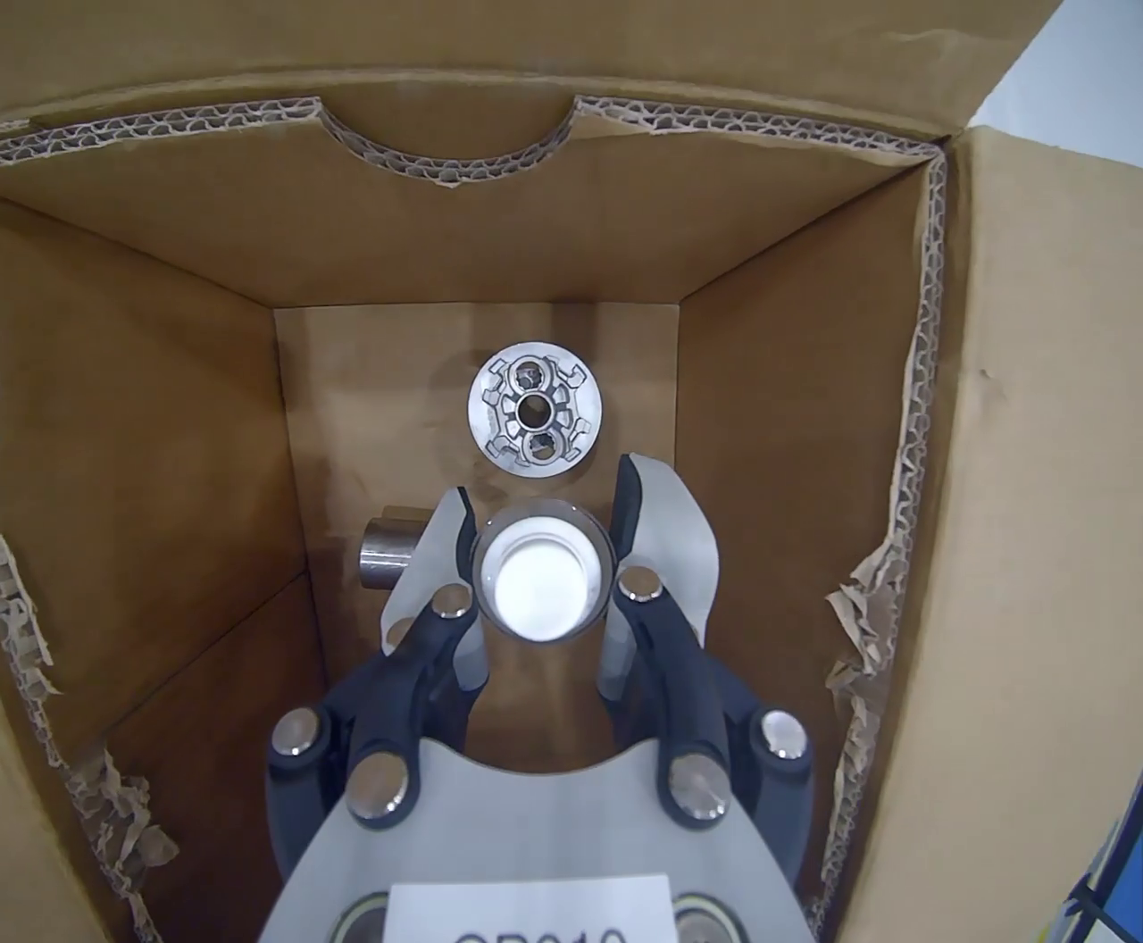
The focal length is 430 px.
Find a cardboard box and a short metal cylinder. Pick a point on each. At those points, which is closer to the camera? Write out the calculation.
Cardboard box: at (1025, 447), depth ≈ 10.4 cm
Short metal cylinder: at (384, 555), depth ≈ 22.6 cm
Comparison: 10.4 < 22.6
Answer: cardboard box
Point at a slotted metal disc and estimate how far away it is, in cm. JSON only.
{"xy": [535, 415], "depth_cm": 19.8}
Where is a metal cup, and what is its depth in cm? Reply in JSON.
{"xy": [538, 580], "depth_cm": 10.2}
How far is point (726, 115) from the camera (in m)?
0.088
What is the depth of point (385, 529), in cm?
23.1
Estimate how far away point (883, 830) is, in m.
0.122
